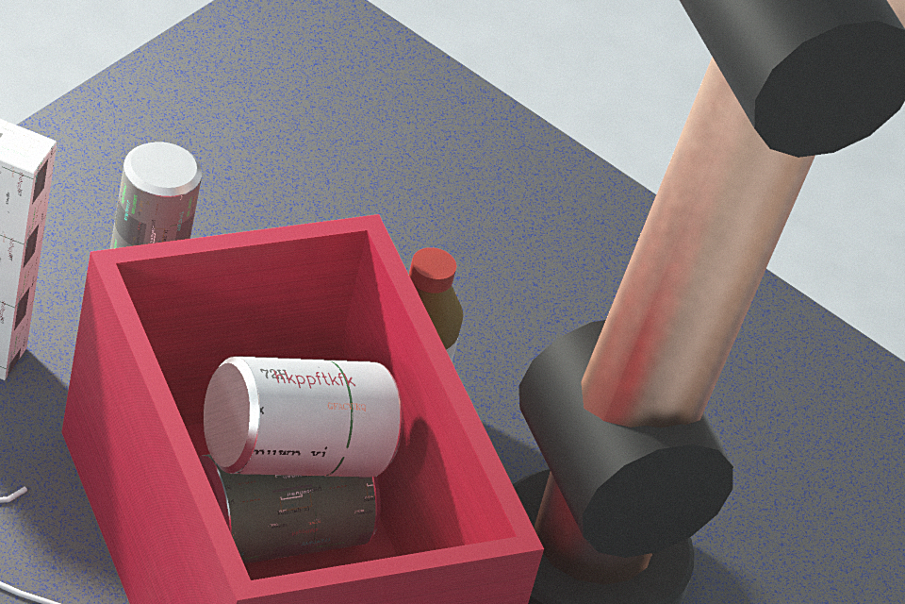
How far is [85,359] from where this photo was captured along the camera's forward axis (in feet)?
8.262

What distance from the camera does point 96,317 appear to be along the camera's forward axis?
248.2 centimetres

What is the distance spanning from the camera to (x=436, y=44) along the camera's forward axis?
430.6 cm

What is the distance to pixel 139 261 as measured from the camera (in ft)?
8.138

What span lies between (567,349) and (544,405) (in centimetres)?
3.9

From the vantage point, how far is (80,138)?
9.197 ft

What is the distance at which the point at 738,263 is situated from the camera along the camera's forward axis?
7.688 ft

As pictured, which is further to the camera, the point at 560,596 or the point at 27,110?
the point at 27,110

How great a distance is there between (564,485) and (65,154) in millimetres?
525

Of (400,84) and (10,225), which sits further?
(400,84)

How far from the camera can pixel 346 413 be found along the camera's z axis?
2.443 metres

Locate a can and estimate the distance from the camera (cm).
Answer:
[303, 417], 242.8 cm

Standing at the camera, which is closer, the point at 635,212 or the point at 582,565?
the point at 582,565

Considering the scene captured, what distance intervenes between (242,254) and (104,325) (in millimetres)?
106

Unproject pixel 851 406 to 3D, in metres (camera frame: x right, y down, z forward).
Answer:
(0.285, 0.074, 2.749)

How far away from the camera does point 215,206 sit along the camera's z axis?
2778 mm

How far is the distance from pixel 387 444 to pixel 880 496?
411mm

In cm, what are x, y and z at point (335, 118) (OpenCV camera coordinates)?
(-8.7, -13.6, 286.9)
